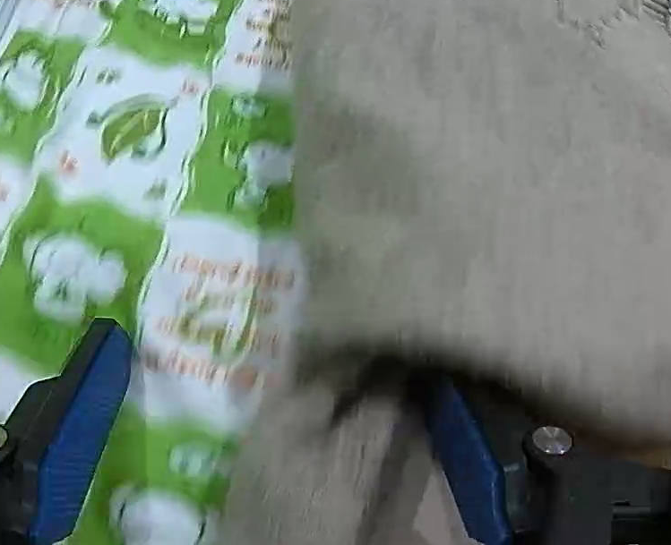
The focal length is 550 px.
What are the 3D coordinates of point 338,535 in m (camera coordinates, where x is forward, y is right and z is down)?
(0.101, 0.002, 0.053)

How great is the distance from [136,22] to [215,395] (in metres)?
0.114

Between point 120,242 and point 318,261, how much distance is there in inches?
1.92

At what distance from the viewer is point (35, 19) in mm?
140

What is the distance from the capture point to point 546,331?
4.14 inches

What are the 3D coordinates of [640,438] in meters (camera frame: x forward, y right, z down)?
(0.112, 0.072, 0.041)

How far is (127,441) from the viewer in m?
0.108

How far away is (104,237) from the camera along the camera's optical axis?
12.5cm

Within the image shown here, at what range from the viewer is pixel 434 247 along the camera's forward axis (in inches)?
4.33

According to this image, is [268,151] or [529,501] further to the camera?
[268,151]

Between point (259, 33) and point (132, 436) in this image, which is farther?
point (259, 33)

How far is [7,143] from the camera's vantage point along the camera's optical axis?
0.408ft

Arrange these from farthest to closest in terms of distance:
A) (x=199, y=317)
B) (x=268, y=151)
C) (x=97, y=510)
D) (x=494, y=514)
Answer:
1. (x=268, y=151)
2. (x=199, y=317)
3. (x=97, y=510)
4. (x=494, y=514)

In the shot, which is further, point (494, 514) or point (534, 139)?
point (534, 139)

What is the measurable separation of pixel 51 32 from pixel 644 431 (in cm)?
19.5

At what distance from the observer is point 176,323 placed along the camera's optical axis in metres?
0.122

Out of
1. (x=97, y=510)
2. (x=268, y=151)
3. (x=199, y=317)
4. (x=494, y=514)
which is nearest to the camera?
(x=494, y=514)

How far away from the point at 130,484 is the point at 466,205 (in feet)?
0.302

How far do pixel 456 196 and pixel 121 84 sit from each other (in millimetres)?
97

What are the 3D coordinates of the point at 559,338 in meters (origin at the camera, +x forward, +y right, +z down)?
(0.105, 0.045, 0.014)

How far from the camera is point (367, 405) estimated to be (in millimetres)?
112

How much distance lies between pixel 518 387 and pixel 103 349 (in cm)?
7.9

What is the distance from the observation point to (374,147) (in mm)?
121
